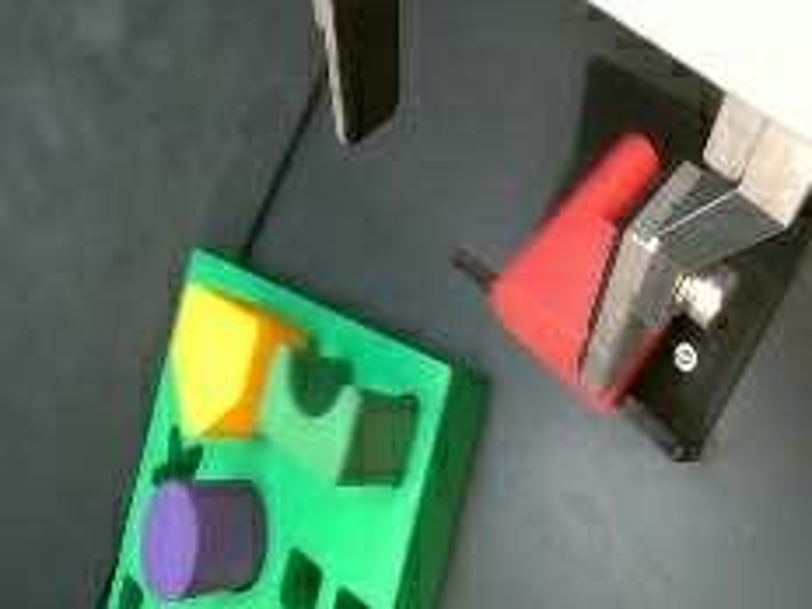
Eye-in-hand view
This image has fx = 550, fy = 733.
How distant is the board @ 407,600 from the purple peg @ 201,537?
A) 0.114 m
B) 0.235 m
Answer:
A
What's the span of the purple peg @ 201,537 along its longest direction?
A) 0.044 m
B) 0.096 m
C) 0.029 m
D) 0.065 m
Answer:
D
